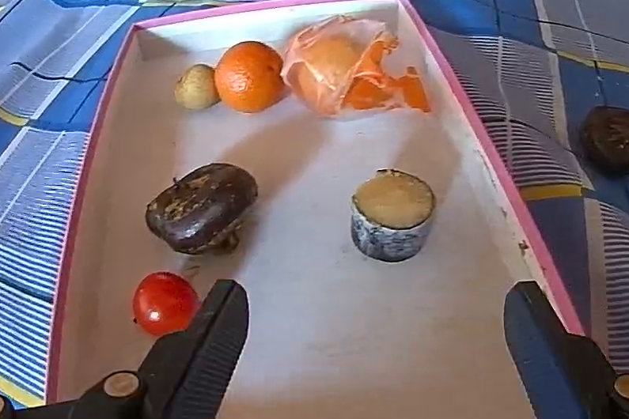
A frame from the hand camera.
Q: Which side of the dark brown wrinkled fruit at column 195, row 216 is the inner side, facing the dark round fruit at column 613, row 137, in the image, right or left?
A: right
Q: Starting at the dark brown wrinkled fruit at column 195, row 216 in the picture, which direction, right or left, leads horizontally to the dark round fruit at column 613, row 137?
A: right
